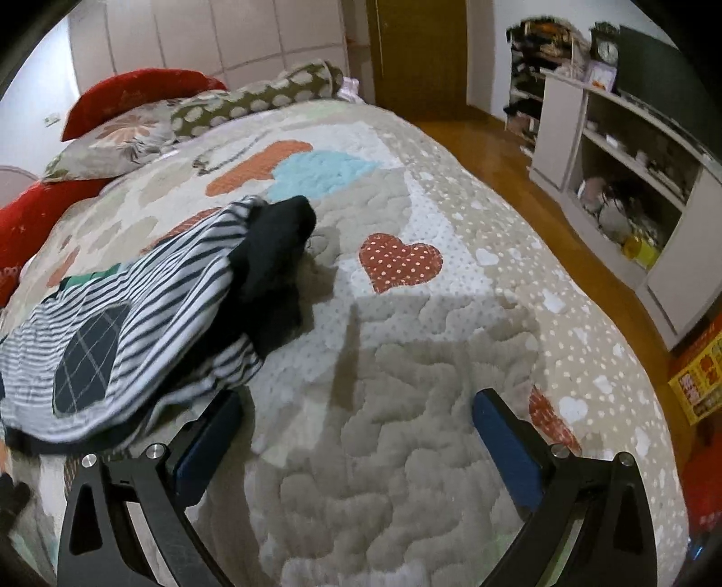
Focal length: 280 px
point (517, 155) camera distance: 148.6 cm
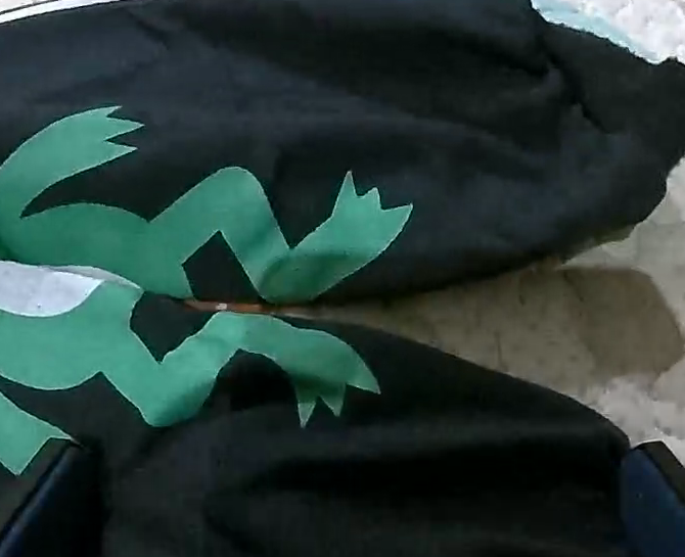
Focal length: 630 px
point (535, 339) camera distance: 12.6 cm
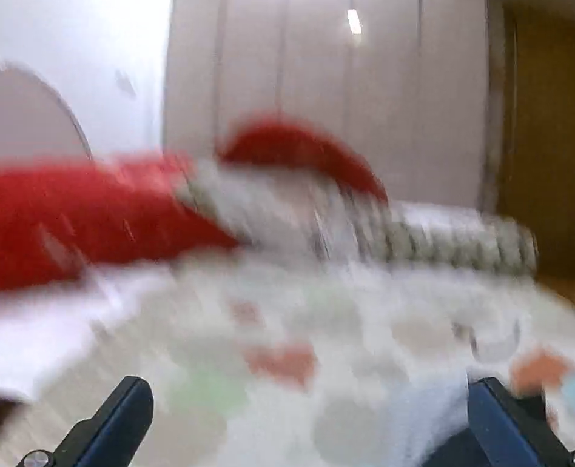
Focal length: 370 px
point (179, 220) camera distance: 78.0 cm
